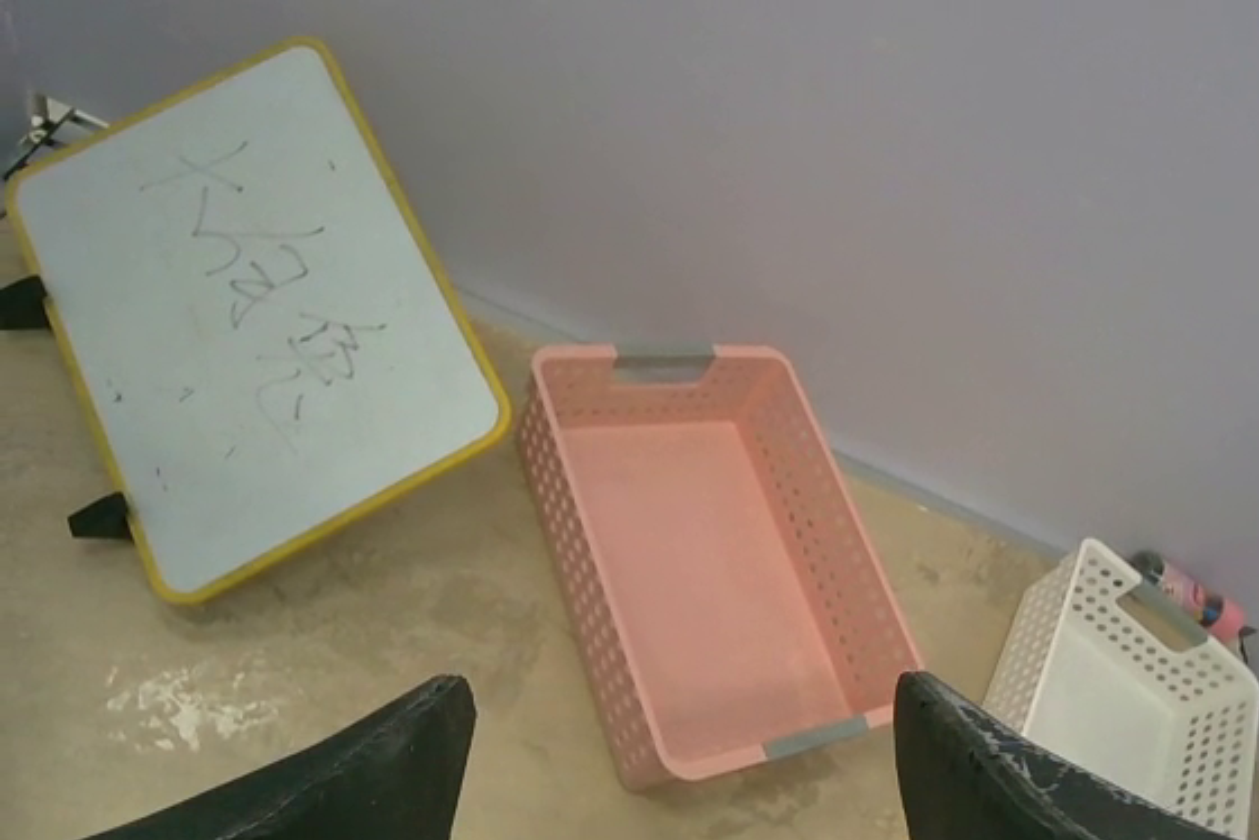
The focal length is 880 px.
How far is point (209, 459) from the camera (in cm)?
46.9
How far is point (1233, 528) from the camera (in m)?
0.822
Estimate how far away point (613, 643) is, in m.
0.517
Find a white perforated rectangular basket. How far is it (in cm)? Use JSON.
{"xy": [1154, 717], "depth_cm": 79.6}
